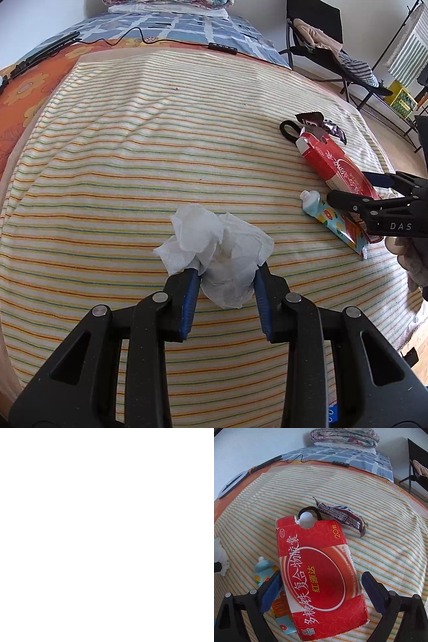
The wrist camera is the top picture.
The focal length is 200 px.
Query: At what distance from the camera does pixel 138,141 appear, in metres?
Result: approximately 0.167 metres
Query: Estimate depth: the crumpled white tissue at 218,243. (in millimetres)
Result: approximately 103 millimetres
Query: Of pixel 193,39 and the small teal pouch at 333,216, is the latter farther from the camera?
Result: nope
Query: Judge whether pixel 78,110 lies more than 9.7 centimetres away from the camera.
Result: yep
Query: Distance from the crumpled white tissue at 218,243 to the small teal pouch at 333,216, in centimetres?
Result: approximately 13.7 centimetres
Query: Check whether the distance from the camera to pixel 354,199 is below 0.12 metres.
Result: nope
